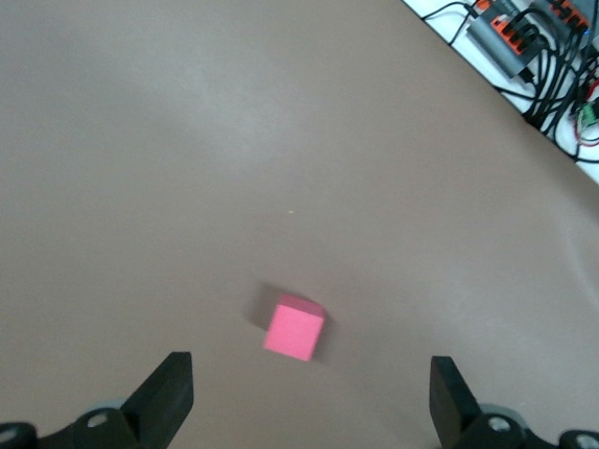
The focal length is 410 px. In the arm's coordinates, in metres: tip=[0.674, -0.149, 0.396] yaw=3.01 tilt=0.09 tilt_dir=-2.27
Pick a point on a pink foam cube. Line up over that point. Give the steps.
Pink foam cube: at (297, 320)
Spot straight below the gripper: (317, 266)
Error right in the image ~ -0.025 m
Error up in the image ~ -0.061 m
Image right, in the arm's axes = (cos(yaw), sin(yaw)) = (cos(3.01), sin(3.01)) = (-0.991, 0.131)
Image up, in the arm's axes = (-sin(yaw), cos(yaw)) = (-0.131, -0.991)
Move = error right * image right + error up * image up = -0.025 * (-0.991, 0.131) + (-0.061) * (-0.131, -0.991) = (0.033, 0.057) m
Goal = tip + move = (0.674, -0.149) + (0.033, 0.057) = (0.707, -0.092) m
Distance to move = sqrt(0.033**2 + 0.057**2) = 0.066 m
Lined up to begin with (within 0.02 m)? 0.066 >= 0.02, so no
